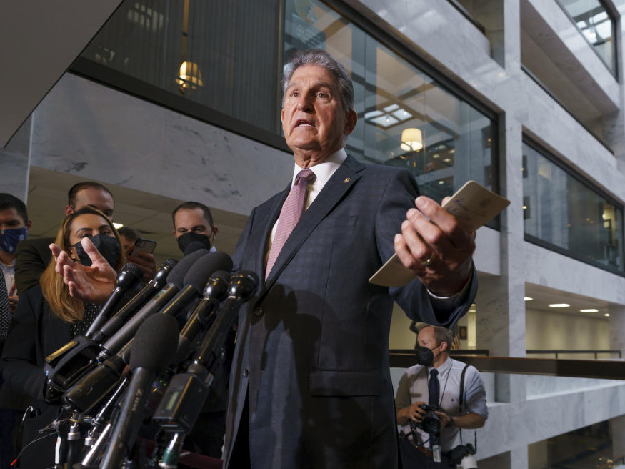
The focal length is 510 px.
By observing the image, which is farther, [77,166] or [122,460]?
[77,166]

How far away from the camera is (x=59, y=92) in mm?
3293

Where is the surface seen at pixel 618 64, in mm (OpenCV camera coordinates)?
(7584, -4210, 12848)

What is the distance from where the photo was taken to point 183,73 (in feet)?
13.5

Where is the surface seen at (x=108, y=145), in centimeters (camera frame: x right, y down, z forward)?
(-140, -61, 351)

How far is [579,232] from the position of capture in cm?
1037

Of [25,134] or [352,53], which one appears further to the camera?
[352,53]

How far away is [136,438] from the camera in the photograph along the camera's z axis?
59 centimetres

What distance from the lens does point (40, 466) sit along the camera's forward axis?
4.37 feet

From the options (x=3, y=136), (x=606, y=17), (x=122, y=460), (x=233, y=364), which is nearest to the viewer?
(x=122, y=460)

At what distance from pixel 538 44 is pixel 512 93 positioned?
2575 millimetres

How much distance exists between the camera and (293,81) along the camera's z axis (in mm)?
1083

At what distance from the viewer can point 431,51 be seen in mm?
6734

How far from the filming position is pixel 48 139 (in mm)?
3230

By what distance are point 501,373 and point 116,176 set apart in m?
2.70

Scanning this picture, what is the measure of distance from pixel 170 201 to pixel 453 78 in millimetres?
5002

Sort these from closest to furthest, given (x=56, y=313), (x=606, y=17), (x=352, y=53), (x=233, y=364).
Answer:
(x=233, y=364) → (x=56, y=313) → (x=352, y=53) → (x=606, y=17)

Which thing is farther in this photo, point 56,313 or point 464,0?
point 464,0

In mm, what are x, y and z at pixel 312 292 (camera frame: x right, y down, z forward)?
(0, 97, 867)

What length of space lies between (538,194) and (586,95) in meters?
4.52

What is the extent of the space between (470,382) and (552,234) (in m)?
7.43

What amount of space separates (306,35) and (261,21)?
1.85 ft

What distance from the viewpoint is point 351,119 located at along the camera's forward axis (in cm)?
113
